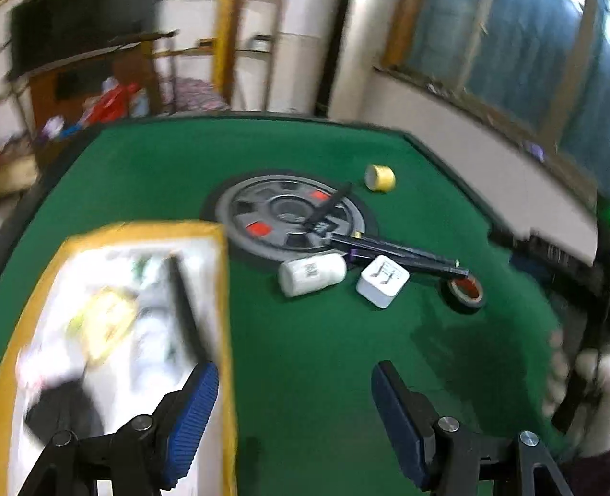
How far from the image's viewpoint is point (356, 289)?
0.995 ft

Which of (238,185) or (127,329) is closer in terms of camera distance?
(127,329)

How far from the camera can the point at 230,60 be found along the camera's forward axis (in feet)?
5.782

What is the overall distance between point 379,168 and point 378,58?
6.208 ft

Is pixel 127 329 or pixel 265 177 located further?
pixel 265 177

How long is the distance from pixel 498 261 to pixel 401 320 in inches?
10.19

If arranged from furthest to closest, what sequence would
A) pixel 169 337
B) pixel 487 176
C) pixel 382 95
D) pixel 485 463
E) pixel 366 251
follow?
pixel 382 95 > pixel 487 176 > pixel 366 251 > pixel 169 337 > pixel 485 463

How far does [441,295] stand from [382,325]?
0.104 metres

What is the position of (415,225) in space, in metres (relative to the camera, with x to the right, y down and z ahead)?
(0.167, -0.037, 0.424)

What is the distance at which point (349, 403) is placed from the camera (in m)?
0.208

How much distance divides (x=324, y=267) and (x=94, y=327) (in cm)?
21.3

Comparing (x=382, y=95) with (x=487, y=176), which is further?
(x=382, y=95)

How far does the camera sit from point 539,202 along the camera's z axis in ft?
2.989

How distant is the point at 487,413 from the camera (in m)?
0.213

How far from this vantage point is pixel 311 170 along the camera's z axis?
0.492 meters

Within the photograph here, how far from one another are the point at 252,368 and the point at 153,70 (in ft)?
5.092

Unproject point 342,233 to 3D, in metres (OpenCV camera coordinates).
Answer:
(0.047, -0.018, 0.369)

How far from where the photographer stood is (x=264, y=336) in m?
0.242

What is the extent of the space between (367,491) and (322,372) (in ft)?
0.349

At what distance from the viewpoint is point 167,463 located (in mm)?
53

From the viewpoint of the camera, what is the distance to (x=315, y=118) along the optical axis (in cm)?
73.3

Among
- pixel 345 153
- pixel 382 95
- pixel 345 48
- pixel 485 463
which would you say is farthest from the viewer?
pixel 382 95

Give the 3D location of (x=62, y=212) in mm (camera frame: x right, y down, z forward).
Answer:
(-345, -66, 316)
